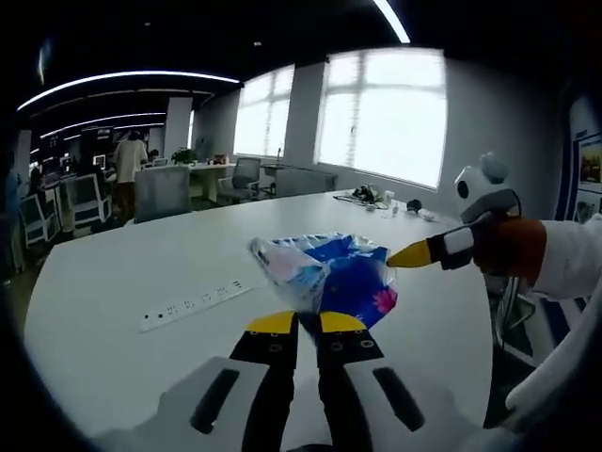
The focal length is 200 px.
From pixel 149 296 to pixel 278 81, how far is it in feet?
12.602

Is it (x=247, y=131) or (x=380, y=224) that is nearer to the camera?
(x=380, y=224)

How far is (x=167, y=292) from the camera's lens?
34.4cm

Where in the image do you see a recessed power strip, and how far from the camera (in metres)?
(193, 303), 0.337 metres

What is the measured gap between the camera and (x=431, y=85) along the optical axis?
59.14 inches

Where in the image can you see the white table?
(123, 273)

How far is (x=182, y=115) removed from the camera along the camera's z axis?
408.7 cm

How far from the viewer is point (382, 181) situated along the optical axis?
2.180m

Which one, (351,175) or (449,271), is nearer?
(449,271)

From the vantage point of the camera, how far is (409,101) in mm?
1751

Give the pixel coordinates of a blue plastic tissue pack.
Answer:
(328,275)

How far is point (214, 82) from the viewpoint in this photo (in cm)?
359.5

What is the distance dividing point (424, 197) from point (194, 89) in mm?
5597

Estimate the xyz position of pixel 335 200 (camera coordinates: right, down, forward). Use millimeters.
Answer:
(196, -163, 1359)

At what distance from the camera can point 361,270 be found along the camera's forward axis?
17.0 cm

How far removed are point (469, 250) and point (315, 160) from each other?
9.033ft

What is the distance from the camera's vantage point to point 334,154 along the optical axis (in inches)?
101.50

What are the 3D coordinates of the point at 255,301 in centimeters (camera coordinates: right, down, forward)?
(-10.8, 16.3, 38.2)

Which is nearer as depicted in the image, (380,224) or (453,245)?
(453,245)

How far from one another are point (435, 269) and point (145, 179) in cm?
173.9
